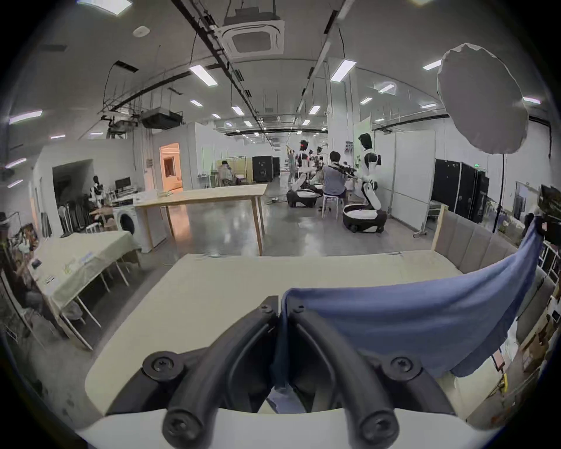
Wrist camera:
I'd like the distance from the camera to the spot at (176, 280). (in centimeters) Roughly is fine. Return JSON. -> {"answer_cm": 83}
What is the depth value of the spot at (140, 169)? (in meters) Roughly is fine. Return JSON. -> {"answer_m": 5.02}
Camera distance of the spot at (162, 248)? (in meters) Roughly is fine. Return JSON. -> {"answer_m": 2.16}
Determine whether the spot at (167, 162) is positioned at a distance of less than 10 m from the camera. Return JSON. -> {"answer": true}
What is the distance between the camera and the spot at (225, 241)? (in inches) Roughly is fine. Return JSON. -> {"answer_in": 96}
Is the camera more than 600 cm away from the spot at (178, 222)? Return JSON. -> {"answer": false}
